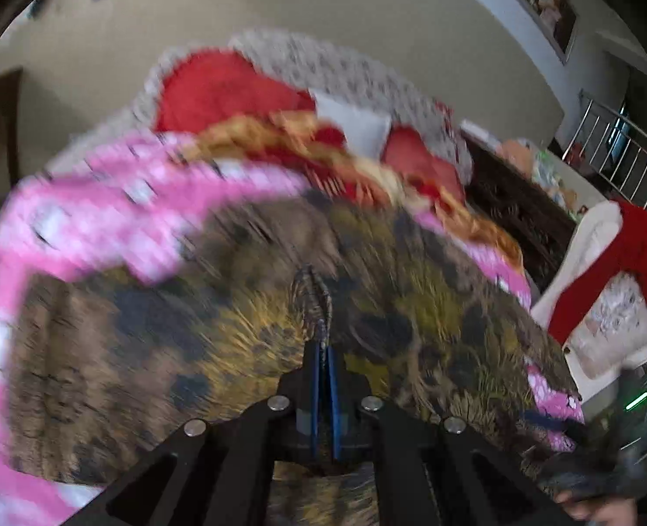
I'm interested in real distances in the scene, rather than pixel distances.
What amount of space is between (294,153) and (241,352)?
26.6 cm

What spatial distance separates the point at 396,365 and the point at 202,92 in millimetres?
728

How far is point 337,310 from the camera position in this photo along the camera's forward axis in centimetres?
23.3

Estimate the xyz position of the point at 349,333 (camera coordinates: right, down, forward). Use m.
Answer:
(0.023, 0.060, 0.223)

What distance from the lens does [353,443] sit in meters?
0.061

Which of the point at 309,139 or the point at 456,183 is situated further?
the point at 456,183

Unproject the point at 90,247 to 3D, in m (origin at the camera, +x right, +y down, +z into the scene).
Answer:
(-0.207, -0.019, 0.170)

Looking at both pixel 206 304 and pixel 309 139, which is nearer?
pixel 206 304

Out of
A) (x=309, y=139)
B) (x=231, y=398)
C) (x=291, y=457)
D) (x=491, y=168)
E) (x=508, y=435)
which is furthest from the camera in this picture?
(x=491, y=168)

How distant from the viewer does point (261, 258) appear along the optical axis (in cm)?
22.2

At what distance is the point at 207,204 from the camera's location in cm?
24.8

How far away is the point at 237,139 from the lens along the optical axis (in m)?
0.302

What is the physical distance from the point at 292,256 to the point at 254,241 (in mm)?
36

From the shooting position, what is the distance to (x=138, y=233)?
0.654 ft

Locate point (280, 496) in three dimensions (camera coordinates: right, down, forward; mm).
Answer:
(-27, 147, 119)

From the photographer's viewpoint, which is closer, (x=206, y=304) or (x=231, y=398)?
(x=231, y=398)

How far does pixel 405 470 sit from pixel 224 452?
4.9 centimetres

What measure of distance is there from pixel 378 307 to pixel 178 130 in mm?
614

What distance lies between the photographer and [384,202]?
0.367m

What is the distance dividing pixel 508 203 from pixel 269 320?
1319 mm

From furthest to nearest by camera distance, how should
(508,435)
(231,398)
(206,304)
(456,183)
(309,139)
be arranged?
(456,183) > (309,139) > (508,435) > (206,304) > (231,398)

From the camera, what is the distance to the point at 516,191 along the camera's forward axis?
0.998 metres

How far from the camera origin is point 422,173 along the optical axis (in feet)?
2.801
